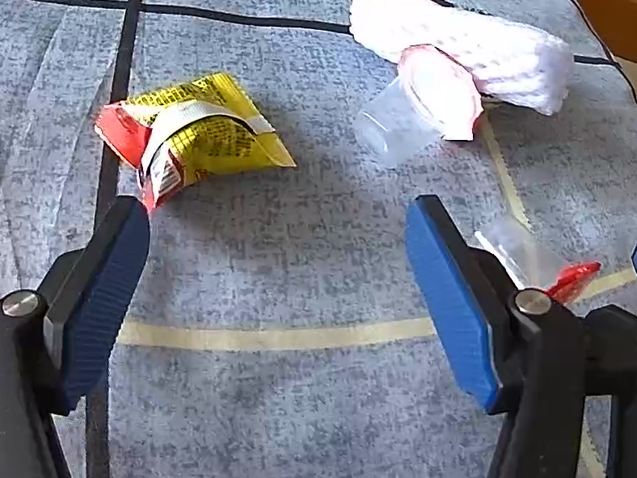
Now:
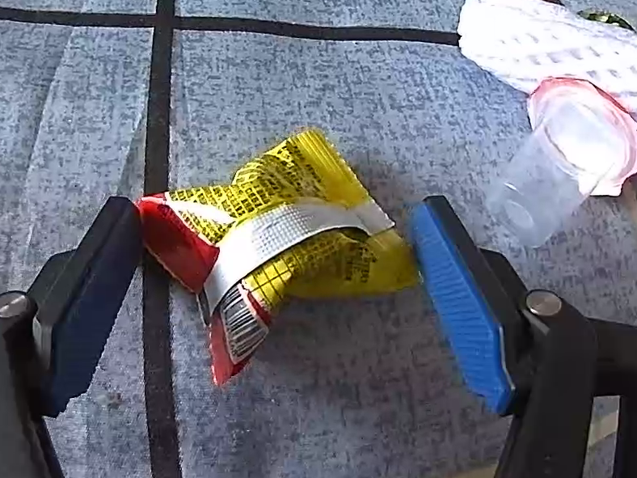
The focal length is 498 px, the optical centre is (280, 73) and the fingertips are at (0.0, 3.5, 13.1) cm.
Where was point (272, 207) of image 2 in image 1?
[187, 100]
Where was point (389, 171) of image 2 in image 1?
[282, 108]
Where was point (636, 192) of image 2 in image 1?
[501, 148]
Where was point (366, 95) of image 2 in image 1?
[273, 60]
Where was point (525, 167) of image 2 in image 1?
[386, 109]
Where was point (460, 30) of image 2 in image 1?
[351, 20]
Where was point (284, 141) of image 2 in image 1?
[204, 78]
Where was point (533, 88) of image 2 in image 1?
[399, 57]
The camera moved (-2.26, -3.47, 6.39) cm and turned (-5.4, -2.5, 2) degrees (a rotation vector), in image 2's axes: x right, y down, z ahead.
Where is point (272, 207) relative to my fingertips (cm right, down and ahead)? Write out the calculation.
Match in image 1: (187, 100)
Lens distortion: small
With the camera's turn undone = (187, 100) rotated by (5.4, 2.5, -2) degrees = (210, 56)
Shift in y = 56 - 207 = -151 px
Pixels from centre = 56 - 73 = -17 px
Depth = (focal length * move down - pixels from centre * move ahead) / shift = (498 * (-3.47) - (-17) * 6.39) / (-151) = (-1728.06 - (-108.63)) / (-151) = -1619.43 / (-151) = 10.7 cm
Right of the camera = (x - centre x) * depth / focal length = (272 - 280) * 10.7 / 498 = -0.2 cm
Down from the camera = (y - centre y) * depth / focal length = (207 - 73) * 10.7 / 498 = 2.9 cm
Offset = (right, down, depth) - fingertips = (-0.2, 2.9, 10.7) - (0.0, 3.5, 13.1) = (-0.2, -0.6, -2.4) cm
Between the fingers? maybe
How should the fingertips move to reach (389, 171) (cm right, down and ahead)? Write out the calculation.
Match in image 1: (282, 108)
Lens distortion: small
With the camera's turn undone = (282, 108) rotated by (5.4, 2.5, -2) degrees = (304, 61)
Shift in y = 61 - 171 = -110 px
Pixels from centre = 61 - 73 = -12 px
Depth = (focal length * move down - pixels from centre * move ahead) / shift = (498 * (-3.47) - (-12) * 6.39) / (-110) = (-1728.06 - (-76.68)) / (-110) = -1651.38 / (-110) = 15.0 cm
Right of the camera = (x - centre x) * depth / focal length = (389 - 280) * 15.0 / 498 = 3.3 cm
Down from the camera = (y - centre y) * depth / focal length = (171 - 73) * 15.0 / 498 = 3.0 cm
Offset = (right, down, depth) - fingertips = (3.3, 3.0, 15.0) - (0.0, 3.5, 13.1) = (3.3, -0.5, 1.9) cm
Between the fingers? no
